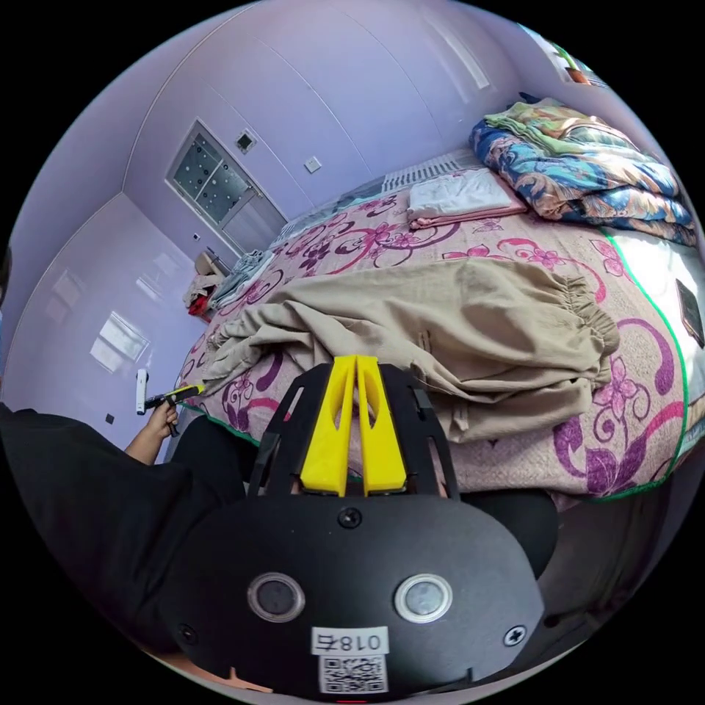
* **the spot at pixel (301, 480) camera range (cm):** 6
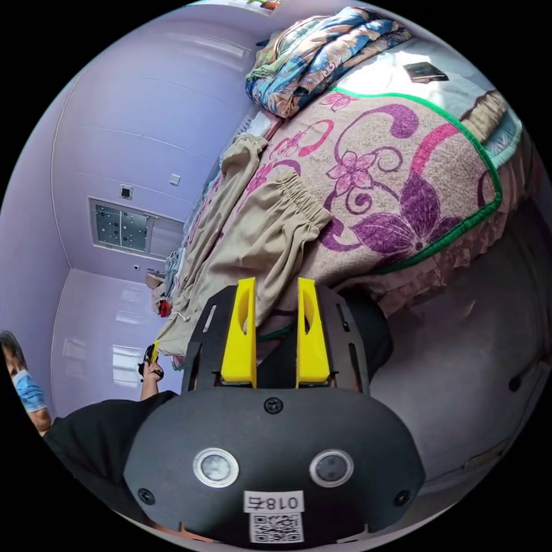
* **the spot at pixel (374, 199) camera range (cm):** 15
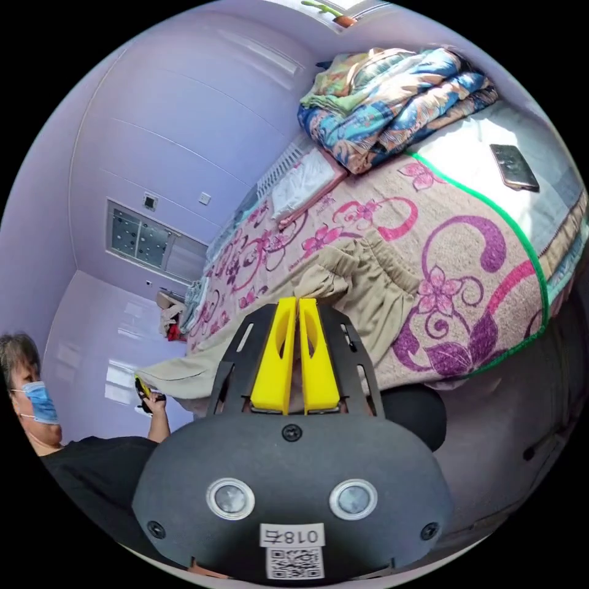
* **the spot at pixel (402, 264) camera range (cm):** 22
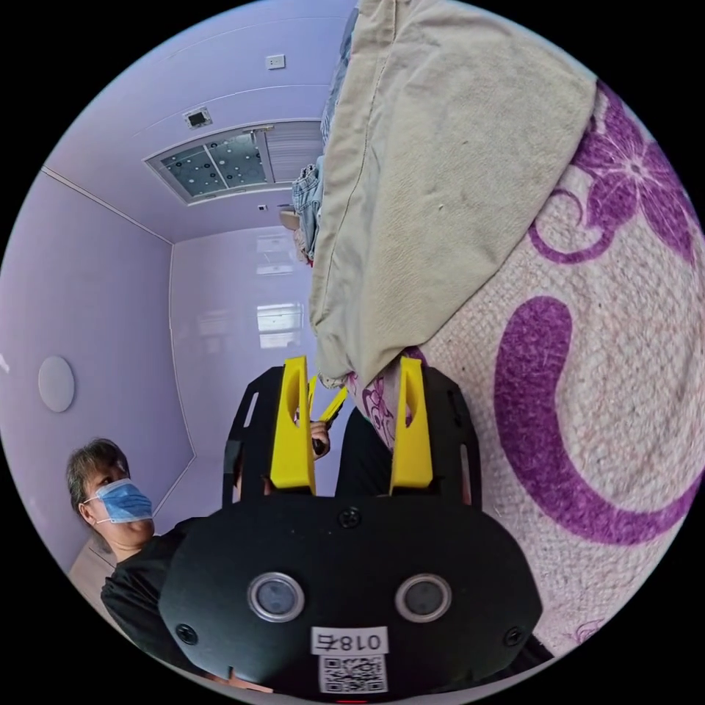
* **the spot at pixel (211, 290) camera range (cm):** 220
